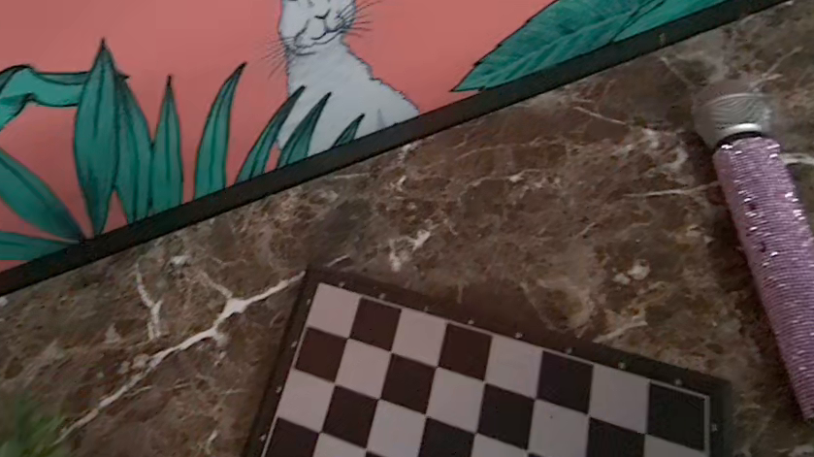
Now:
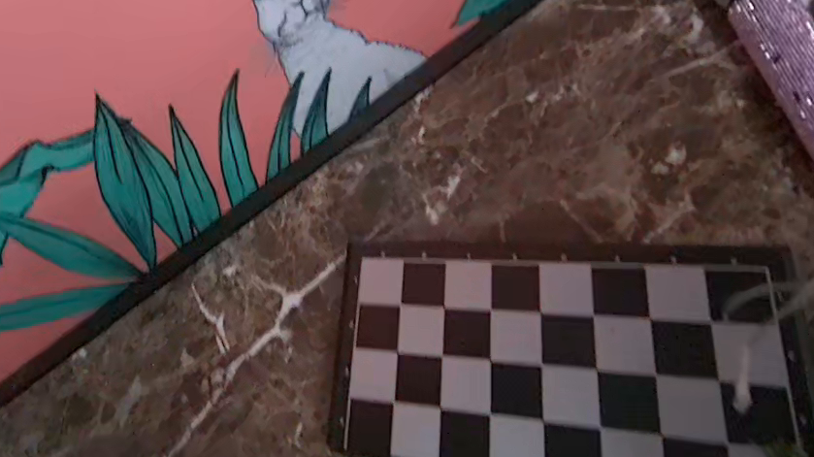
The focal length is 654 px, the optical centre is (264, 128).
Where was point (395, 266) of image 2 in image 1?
[351, 299]
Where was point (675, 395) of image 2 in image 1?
out of view
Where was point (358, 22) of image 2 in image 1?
[370, 56]
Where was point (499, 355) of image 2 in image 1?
[435, 413]
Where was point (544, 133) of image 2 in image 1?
[519, 215]
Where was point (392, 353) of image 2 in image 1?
[329, 383]
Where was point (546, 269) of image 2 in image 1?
[499, 342]
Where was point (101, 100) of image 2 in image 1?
[106, 46]
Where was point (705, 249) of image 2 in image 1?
[652, 364]
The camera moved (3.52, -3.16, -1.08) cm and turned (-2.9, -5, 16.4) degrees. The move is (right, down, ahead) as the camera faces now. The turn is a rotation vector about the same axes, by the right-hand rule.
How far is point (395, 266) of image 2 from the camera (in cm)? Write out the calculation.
Match in image 1: (351, 299)
Lens distortion: small, but non-square pixels can throw off triangulation
Estimated depth ≈ 49.5 cm
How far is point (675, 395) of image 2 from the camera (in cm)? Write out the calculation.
Match in image 1: out of view, so can't triangulate
Estimated depth ≈ 38.4 cm
